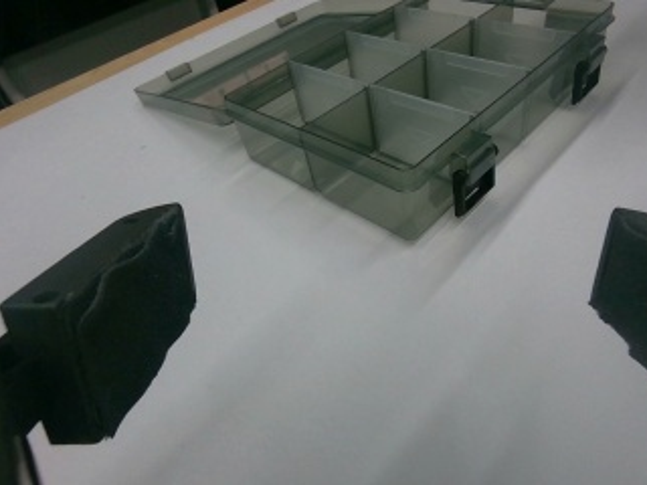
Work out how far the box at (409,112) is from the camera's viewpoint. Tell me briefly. Roughly 8.3 in from the viewpoint.
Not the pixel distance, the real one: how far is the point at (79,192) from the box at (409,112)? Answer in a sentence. I get 8.0 in.
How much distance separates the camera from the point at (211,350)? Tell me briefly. Close to 7.0 in.
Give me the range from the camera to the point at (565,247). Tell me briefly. Maybe 7.0 in.
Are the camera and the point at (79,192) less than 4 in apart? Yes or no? No
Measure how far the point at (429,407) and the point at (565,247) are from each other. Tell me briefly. roughly 3.6 in
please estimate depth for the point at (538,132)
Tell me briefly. 9.3 in, roughly.
